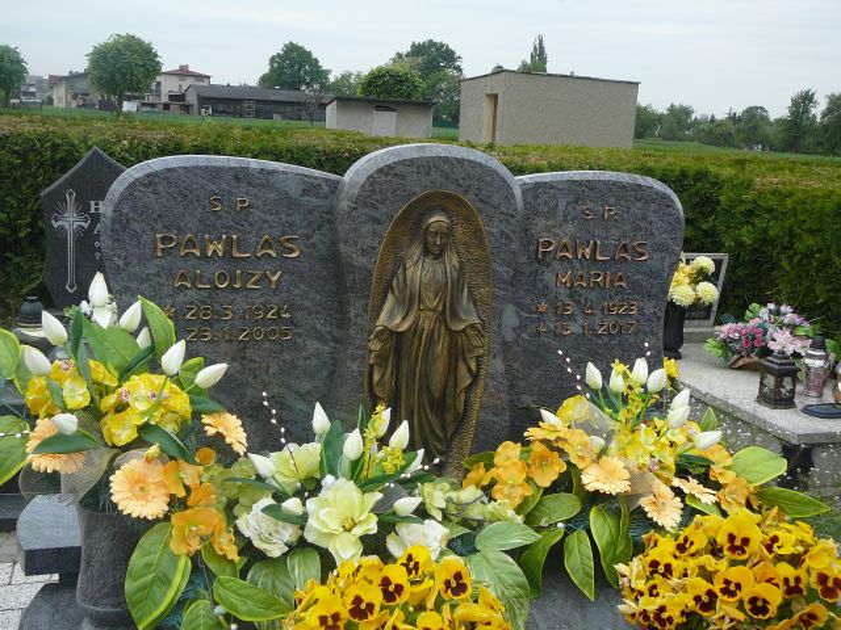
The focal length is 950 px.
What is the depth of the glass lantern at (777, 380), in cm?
445.0
